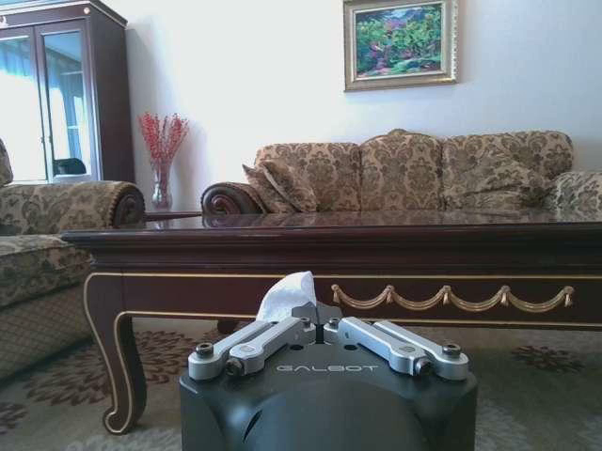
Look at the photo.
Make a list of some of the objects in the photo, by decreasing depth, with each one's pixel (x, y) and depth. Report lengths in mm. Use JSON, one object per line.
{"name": "red decorative branch", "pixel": [163, 138], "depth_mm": 2931}
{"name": "glass vase", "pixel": [161, 198], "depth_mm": 2917}
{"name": "dark wooden cabinet", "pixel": [65, 116], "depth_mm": 2816}
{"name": "framed painting", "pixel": [388, 43], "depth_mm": 2669}
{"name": "brown floral cushion", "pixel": [332, 170], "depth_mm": 2500}
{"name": "brown floral sofa", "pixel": [398, 169], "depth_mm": 2441}
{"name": "brown floral cushion", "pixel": [402, 169], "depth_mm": 2437}
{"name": "brown floral cushion", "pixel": [548, 153], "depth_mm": 2240}
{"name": "brown floral cushion", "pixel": [488, 178], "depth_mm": 2178}
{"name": "brown floral cushion", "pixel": [274, 202], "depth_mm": 2111}
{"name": "brown floral cushion", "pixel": [293, 187], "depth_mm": 2109}
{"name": "brown floral cushion", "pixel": [581, 191], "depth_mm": 1839}
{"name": "brown floral sofa", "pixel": [42, 275], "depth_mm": 1193}
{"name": "brown floral cushion", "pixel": [30, 265], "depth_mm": 1149}
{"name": "patterned carpet", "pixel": [540, 390], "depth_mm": 1043}

